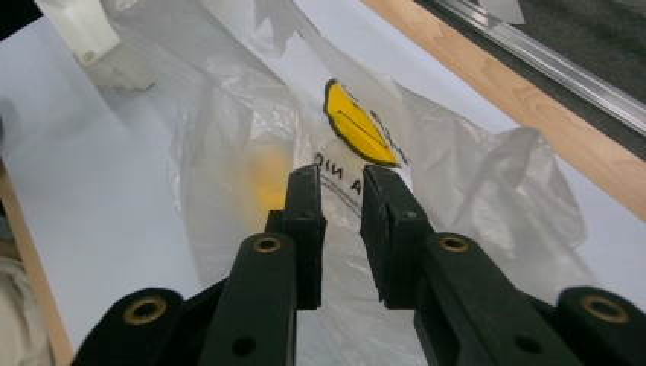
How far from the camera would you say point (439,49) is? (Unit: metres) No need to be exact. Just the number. 0.41
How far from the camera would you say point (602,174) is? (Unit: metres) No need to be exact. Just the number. 0.33
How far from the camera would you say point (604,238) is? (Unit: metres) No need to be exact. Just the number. 0.29
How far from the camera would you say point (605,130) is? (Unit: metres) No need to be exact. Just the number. 1.00
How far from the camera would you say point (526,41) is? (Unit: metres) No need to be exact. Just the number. 1.14
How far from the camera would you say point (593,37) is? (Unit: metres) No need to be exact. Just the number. 1.12
